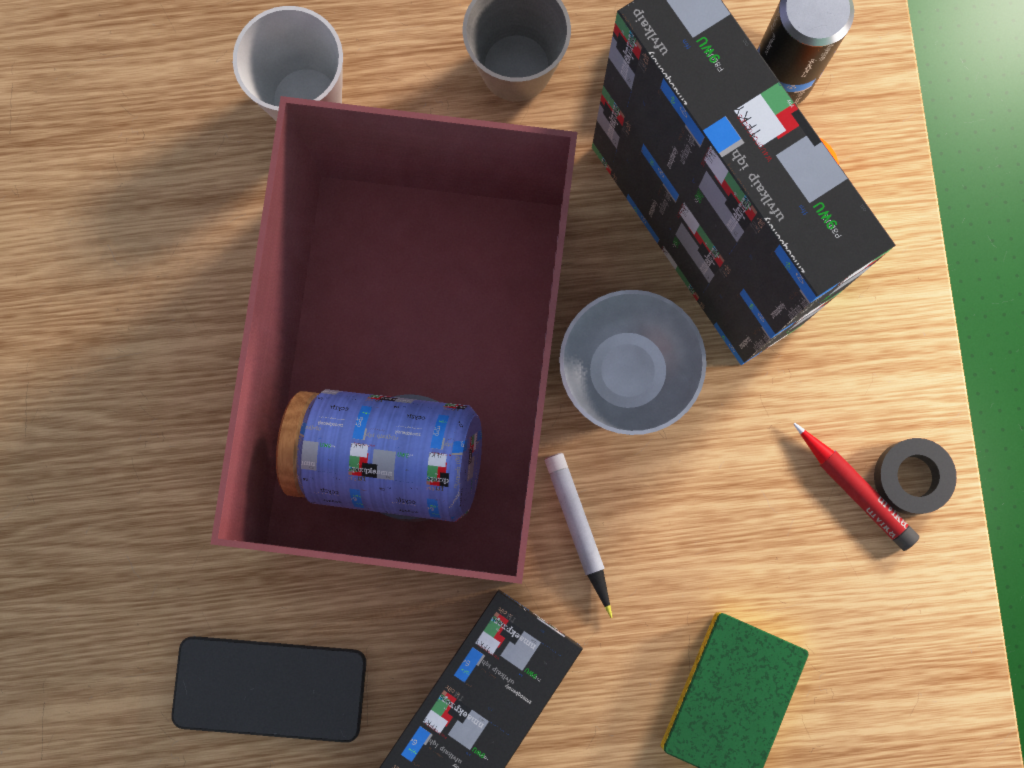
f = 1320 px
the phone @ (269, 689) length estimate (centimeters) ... 14.1
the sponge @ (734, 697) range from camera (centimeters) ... 96.9
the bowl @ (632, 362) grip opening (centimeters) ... 10.9
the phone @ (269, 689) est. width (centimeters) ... 6.8
